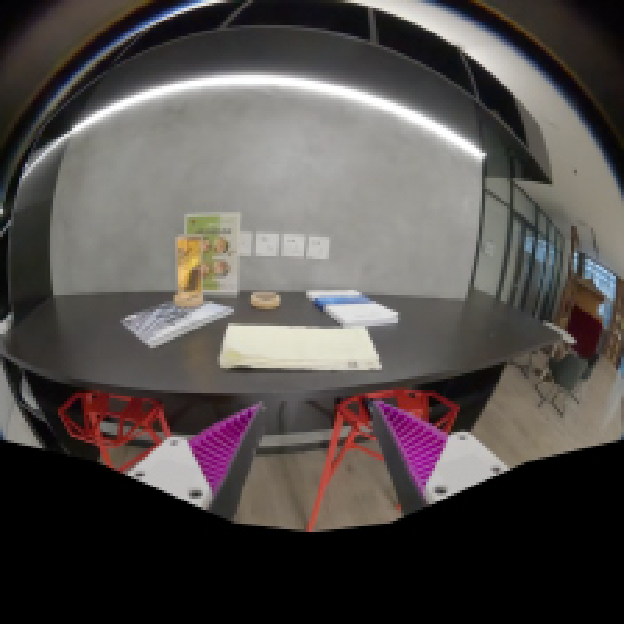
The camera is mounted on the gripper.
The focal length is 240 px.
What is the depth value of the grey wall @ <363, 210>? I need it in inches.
37.4
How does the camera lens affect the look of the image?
Strong fisheye distortion that bends straight edges
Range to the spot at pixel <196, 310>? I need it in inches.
27.4
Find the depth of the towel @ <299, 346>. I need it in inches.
21.6
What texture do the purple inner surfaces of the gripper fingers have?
They are covered in parallel ridges.
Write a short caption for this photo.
Gripper facing a dark table with red stools
